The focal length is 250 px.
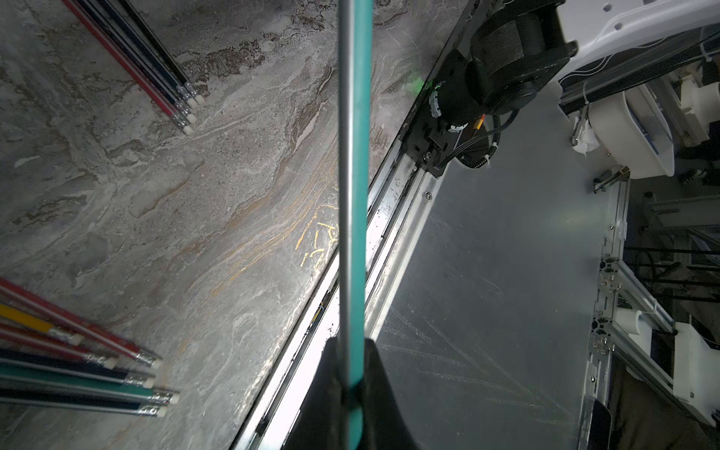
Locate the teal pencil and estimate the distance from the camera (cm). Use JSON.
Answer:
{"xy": [357, 195], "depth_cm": 5.6}

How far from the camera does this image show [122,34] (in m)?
0.217

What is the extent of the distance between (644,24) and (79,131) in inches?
19.06

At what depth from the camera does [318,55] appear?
0.976ft

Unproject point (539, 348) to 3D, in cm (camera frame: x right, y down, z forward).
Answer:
(29.0, 19.8, 39.3)

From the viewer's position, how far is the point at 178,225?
218mm

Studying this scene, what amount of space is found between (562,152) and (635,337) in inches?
14.51

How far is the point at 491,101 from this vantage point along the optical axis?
0.287 meters

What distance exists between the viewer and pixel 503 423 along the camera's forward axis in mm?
341

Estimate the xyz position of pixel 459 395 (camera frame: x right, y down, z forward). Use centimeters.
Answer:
(13.4, 21.5, 31.7)

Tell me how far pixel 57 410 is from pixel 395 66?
1.468 feet

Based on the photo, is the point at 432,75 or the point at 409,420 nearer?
the point at 409,420

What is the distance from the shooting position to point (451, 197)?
354 millimetres

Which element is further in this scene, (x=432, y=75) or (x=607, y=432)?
(x=607, y=432)

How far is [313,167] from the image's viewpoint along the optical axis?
27.8 centimetres

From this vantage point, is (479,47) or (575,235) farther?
(575,235)

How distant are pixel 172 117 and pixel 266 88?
0.300 feet

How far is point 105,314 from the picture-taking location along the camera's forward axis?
19.1cm
